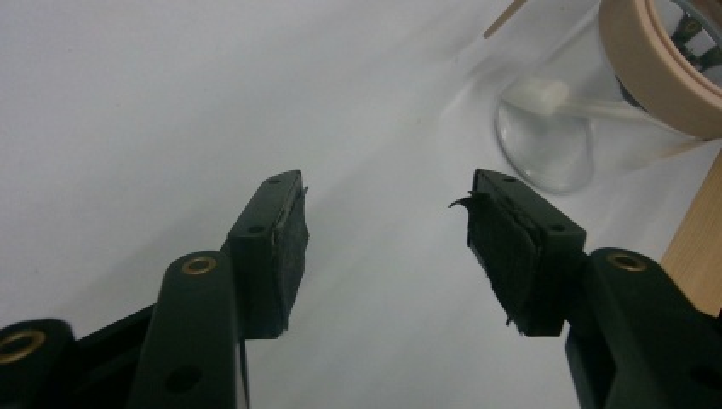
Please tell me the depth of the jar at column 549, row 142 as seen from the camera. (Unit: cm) 21.5
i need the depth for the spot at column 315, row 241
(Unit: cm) 17.2
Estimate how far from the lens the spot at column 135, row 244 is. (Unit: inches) 5.9
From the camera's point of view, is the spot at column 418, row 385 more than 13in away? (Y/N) N.
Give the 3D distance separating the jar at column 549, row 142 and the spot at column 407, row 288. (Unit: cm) 12.3
